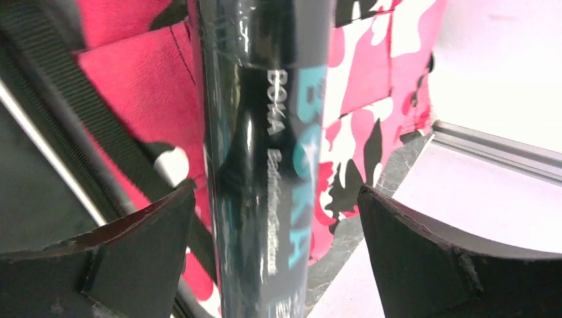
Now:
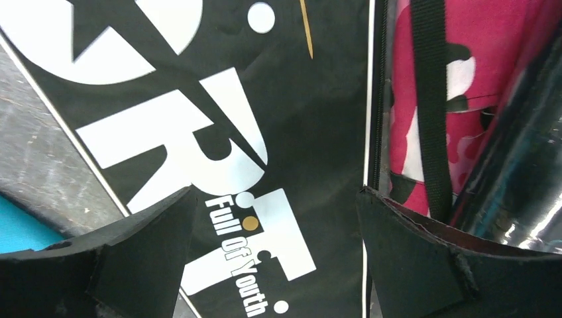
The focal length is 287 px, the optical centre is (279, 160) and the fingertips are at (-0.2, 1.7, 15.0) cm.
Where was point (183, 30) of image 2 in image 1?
out of view
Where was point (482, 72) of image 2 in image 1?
[194, 155]
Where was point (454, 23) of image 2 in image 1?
[137, 127]
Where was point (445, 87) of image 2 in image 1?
[167, 178]
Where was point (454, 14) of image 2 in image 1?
[132, 120]
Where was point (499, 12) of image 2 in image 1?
[177, 109]
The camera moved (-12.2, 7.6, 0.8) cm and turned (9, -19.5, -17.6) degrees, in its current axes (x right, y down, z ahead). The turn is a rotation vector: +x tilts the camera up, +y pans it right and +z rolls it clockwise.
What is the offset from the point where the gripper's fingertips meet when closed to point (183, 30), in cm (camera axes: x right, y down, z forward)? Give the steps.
Same point in image 1: out of view, so can't triangulate
Depth by eye ≈ 16.1 cm
Right of the camera = (x - centre x) * depth / focal length = (183 - 279) * 16.1 / 287 = -5.4 cm
Down from the camera = (y - centre y) * depth / focal length = (30 - 160) * 16.1 / 287 = -7.3 cm
From the fingertips = (right, down, depth) - fingertips = (-5.4, -7.3, 16.1) - (-0.2, 1.7, 15.0) = (-5.2, -9.0, 1.1) cm
Between the fingers? no
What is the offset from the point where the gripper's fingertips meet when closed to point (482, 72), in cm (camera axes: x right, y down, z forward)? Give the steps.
Same point in image 1: (194, 155)
Lens distortion: small
Corrected for the turn = (194, 155) rotated by (-9, 19.5, 17.6) degrees = (291, 189)
Parallax in x = 291 - 482 = -191 px
Pixels from centre = 291 - 279 = 12 px
Depth = (focal length * move right - pixels from centre * move ahead) / parallax = (287 * (-12.2) - 12 * 0.8) / (-191) = (-3501.4 - 9.6) / (-191) = -3511 / (-191) = 18.4 cm
Right of the camera = (x - centre x) * depth / focal length = (482 - 279) * 18.4 / 287 = 13.0 cm
Down from the camera = (y - centre y) * depth / focal length = (72 - 160) * 18.4 / 287 = -5.6 cm
From the fingertips = (right, down, depth) - fingertips = (13.0, -5.6, 18.4) - (-0.2, 1.7, 15.0) = (13.2, -7.3, 3.4) cm
Between the fingers? no
